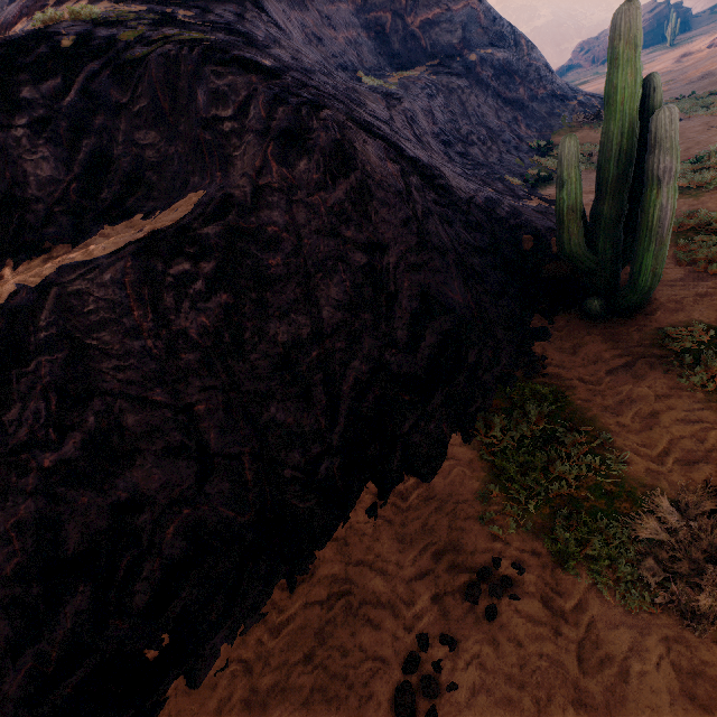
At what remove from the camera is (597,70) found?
159 ft

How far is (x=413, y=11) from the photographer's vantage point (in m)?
17.4

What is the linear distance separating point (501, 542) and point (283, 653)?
2438mm

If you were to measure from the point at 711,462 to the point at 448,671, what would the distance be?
3394mm

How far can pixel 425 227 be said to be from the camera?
570 centimetres

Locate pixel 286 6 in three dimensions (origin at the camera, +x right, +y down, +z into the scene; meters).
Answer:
(-2.53, -12.35, 12.56)

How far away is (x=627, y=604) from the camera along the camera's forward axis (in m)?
3.00

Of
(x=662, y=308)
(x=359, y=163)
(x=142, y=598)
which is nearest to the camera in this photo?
(x=142, y=598)

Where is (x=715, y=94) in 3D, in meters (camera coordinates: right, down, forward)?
(16.27, -12.03, 16.34)

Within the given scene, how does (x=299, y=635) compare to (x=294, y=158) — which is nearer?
(x=299, y=635)

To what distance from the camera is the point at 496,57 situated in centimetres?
1688

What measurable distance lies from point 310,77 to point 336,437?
690 centimetres

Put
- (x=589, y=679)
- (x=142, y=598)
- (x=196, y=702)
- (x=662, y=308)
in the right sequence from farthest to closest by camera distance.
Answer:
(x=662, y=308)
(x=142, y=598)
(x=196, y=702)
(x=589, y=679)

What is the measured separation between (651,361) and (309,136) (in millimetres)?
5701

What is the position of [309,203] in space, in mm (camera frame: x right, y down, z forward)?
(-654, -2081, 4809)

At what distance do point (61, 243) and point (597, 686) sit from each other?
296 inches

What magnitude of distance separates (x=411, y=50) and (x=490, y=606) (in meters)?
22.2

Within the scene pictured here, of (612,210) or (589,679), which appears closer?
(589,679)

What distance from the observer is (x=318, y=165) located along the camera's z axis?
16.0 feet

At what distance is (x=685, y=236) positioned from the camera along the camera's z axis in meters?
7.63

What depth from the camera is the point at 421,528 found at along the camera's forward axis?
4168mm

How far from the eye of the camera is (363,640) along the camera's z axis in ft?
11.2

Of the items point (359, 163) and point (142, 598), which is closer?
point (142, 598)
